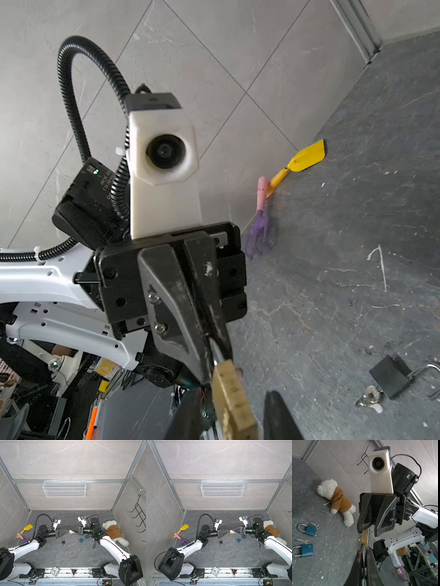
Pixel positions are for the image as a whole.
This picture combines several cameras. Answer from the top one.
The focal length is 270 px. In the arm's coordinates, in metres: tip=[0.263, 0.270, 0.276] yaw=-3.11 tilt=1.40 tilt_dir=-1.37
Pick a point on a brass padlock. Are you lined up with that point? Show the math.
Brass padlock: pixel (235, 408)
Spot straight below the gripper: (230, 403)
Error right in the picture ≈ 0.002 m
Error up in the picture ≈ -0.002 m
Picture right, in the arm's axes = (cos(yaw), sin(yaw)) = (cos(-3.11), sin(-3.11)) = (-1.000, -0.032)
Picture up, in the arm's axes = (-sin(yaw), cos(yaw)) = (0.032, -1.000)
Move = error right · picture right + error up · picture up = 0.002 · (-1.000, -0.032) + (-0.002) · (0.032, -1.000) = (-0.002, 0.002) m
Target = tip + move = (0.263, 0.270) + (-0.002, 0.002) = (0.261, 0.272) m
Length of the move = √((-0.002)² + 0.002²) = 0.003 m
Lined up (within 0.02 m)? 0.003 < 0.02, so yes
